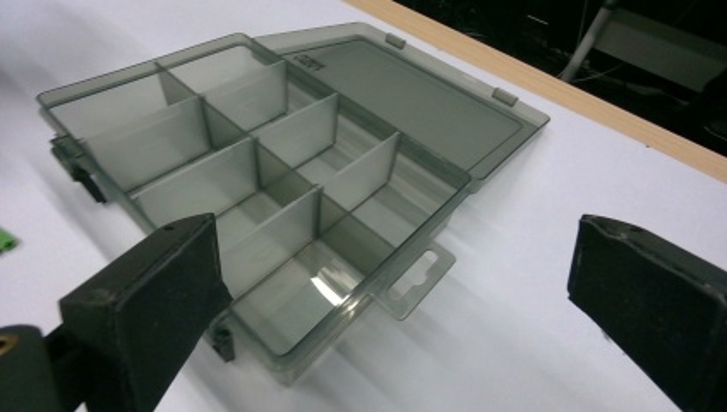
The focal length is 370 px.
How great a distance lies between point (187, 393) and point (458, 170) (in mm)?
160

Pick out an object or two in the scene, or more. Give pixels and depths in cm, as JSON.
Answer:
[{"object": "box", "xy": [258, 172], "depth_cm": 21.1}]

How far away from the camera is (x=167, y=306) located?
69mm

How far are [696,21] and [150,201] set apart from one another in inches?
73.69

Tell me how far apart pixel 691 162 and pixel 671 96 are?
1775 millimetres

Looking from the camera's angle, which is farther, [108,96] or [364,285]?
[108,96]

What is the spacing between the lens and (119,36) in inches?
12.60

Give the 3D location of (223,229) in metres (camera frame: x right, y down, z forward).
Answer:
(-0.076, 0.013, 0.203)

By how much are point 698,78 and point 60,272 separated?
170.2cm

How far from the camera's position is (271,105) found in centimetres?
25.9

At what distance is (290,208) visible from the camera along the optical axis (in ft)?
0.54

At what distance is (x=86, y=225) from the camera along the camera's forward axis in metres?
0.20

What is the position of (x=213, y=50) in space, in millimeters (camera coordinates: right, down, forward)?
(-102, -105, 252)

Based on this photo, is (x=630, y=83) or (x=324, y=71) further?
(x=630, y=83)

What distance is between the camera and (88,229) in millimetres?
194

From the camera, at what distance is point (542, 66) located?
1.71m

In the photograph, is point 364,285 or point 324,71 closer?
point 364,285

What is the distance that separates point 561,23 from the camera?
1619 mm
